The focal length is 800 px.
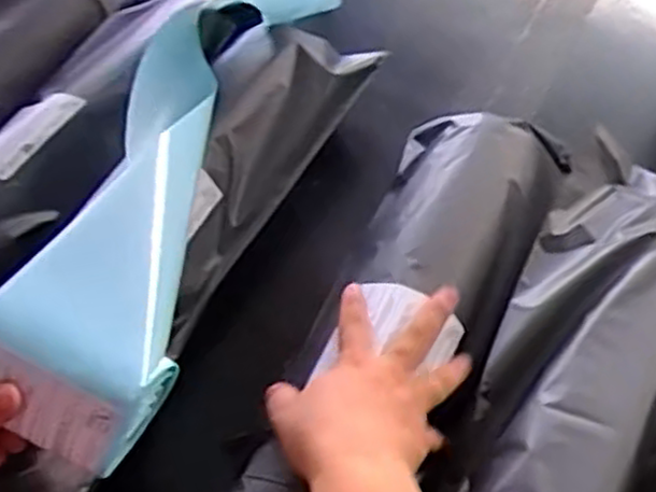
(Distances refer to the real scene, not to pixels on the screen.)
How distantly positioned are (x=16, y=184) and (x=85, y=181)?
0.174 feet

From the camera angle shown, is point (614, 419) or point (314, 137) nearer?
point (614, 419)

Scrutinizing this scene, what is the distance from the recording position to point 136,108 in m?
0.638

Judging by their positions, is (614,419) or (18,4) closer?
(614,419)

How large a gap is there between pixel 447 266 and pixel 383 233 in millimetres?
66

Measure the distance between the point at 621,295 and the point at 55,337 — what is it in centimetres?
38.6

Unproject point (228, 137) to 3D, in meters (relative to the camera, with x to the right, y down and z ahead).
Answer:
(-0.082, -0.090, 0.664)

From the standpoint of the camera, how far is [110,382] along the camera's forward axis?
17.22 inches

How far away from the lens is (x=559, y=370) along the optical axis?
0.549 m

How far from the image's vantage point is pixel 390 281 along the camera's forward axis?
0.593 metres

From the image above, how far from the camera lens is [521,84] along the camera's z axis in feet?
2.785

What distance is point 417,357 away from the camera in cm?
53.2

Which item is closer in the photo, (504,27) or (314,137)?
(314,137)

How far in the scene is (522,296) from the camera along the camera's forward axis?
1.946ft

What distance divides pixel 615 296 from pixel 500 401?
0.115 meters

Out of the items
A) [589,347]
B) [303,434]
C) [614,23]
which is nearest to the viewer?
[303,434]

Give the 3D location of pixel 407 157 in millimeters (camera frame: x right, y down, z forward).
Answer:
(72, -80, 726)

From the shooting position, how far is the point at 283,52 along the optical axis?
2.367 feet

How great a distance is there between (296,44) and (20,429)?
412mm

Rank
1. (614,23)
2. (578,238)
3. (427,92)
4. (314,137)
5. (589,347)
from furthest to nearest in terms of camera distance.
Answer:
(614,23), (427,92), (314,137), (578,238), (589,347)

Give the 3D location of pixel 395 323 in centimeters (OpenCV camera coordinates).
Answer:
(4.8, 5.5, 56.8)

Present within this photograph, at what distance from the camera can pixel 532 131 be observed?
0.679 metres

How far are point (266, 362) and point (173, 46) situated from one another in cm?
29.0
